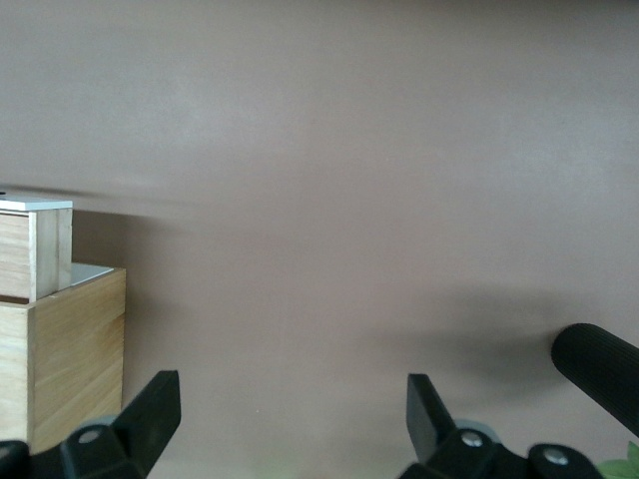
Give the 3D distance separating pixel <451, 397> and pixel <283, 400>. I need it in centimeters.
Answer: Roughly 28.2 centimeters
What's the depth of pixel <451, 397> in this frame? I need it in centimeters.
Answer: Roughly 63.9 centimeters
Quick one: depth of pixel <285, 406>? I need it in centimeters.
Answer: Roughly 65.3 centimeters
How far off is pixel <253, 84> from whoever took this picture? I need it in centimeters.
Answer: Roughly 57.2 centimeters
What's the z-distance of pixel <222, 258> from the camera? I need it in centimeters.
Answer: Roughly 61.6 centimeters
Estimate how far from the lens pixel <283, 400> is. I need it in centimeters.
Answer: Roughly 65.2 centimeters
